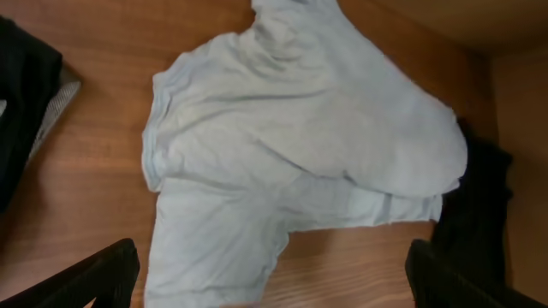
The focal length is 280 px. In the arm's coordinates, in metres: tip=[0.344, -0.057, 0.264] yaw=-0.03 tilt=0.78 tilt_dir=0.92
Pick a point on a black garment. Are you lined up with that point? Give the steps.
Black garment: at (29, 59)
Going straight down, the gripper lands at: (158, 211)
Gap right in the image: about -0.118 m
Gap up in the image: about 0.127 m
Image right, in the arm's axes = (cos(yaw), sin(yaw)) = (cos(-0.03), sin(-0.03)) = (1.000, -0.030)
Image up, in the arm's axes = (-sin(yaw), cos(yaw)) = (0.030, 1.000)
Move = gap right * image right + gap up * image up = -0.118 * (1.000, -0.030) + 0.127 * (0.030, 1.000) = (-0.114, 0.131) m
Target = tip + move = (0.344, -0.057) + (-0.114, 0.131) = (0.230, 0.074) m
Distance to move = sqrt((-0.114)^2 + 0.131^2) = 0.174 m
Lined up (within 0.02 m)? 0.174 >= 0.02, so no
